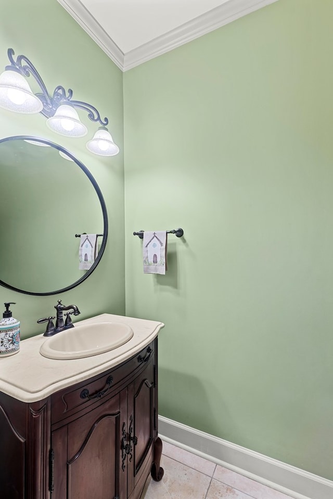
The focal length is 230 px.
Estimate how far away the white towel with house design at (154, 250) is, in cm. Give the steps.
Endpoints: (154, 231), (154, 274)
Physical size ≈ 29.1 cm
Size in pixels = 274 - 231 = 43 px
Depth = focal length · physical size / size in pixels = 230 · 29.1 / 43 = 155.7 cm
